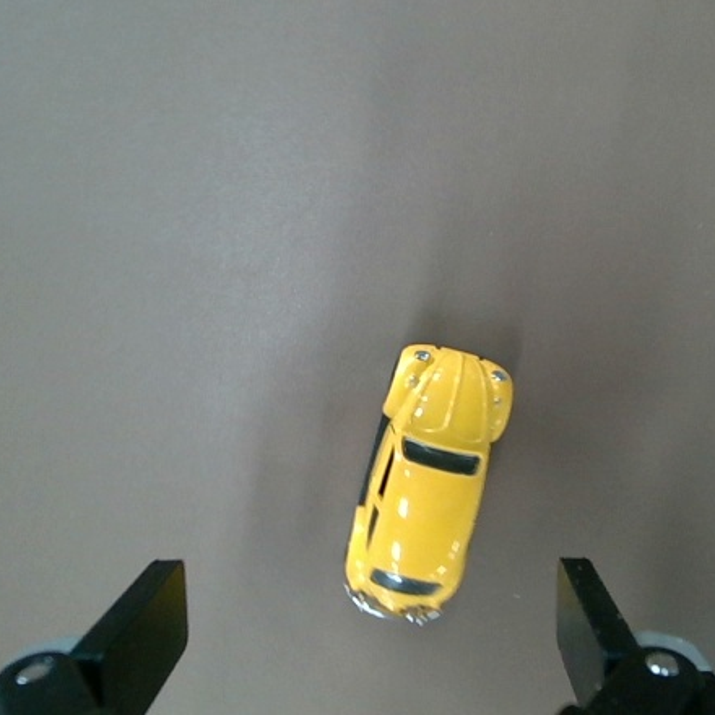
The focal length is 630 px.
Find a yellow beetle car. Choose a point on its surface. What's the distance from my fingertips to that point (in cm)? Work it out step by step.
Where the fingertips would meet: at (373, 570), depth ≈ 16.4 cm
Yellow beetle car: at (449, 398), depth ≈ 22.7 cm
Forward = object depth - fingertip depth = 22.7 - 16.4 = 6.3 cm
Right of the fingertips ≈ 2.3 cm
Down from the fingertips ≈ -3.8 cm
Total distance = √(forward² + right² + down²) = √(6.3² + 2.3² + (-3.8)²) = 7.7 cm
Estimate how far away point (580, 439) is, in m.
0.258
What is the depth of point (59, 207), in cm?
23.7
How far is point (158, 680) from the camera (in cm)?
13.5
